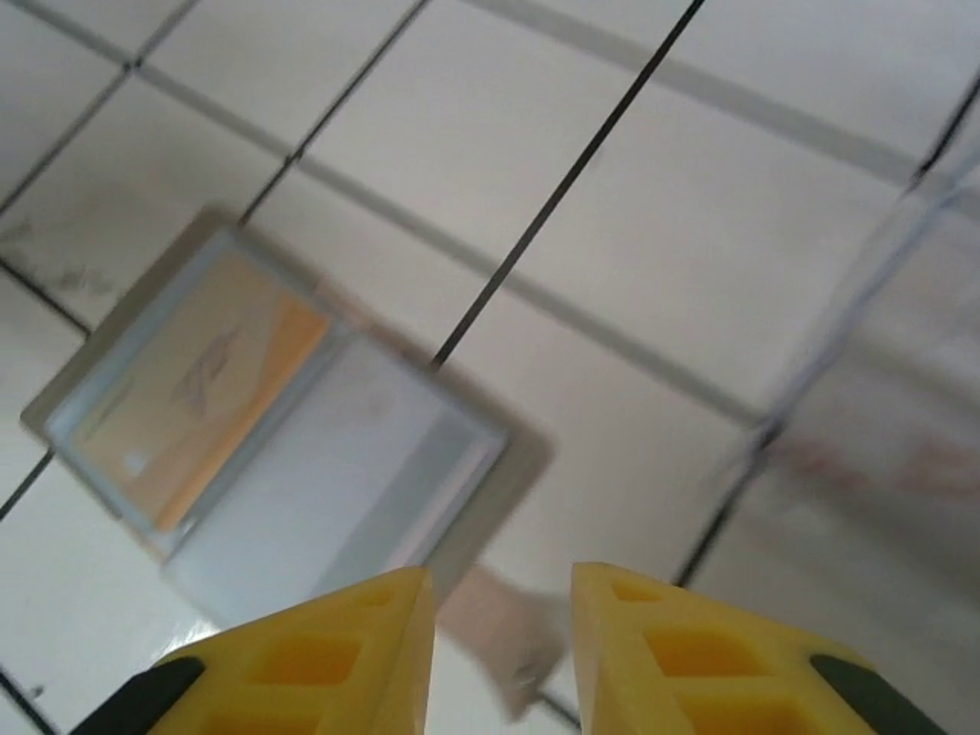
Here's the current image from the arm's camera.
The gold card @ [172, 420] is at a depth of 0.201 m.
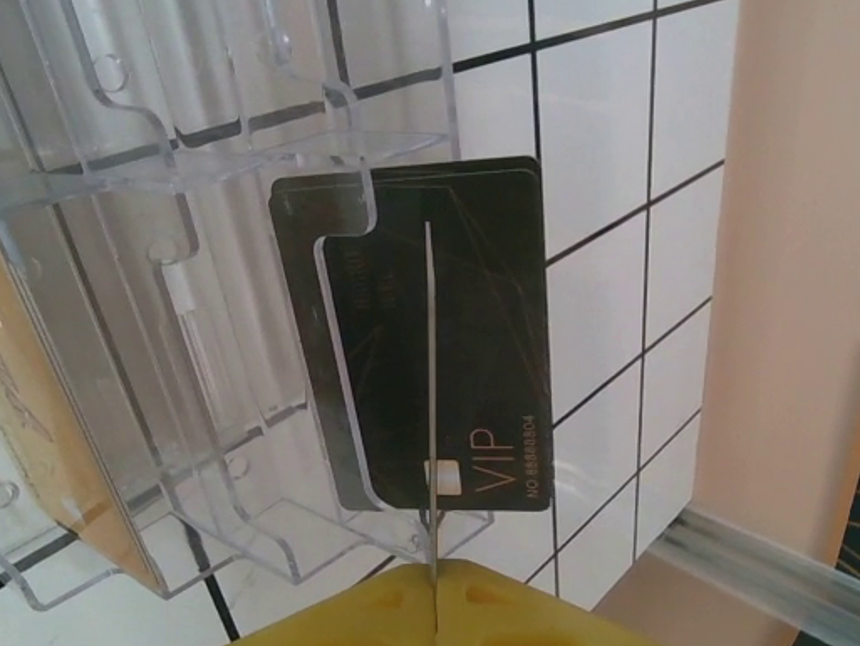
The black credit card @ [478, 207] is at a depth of 0.125 m.
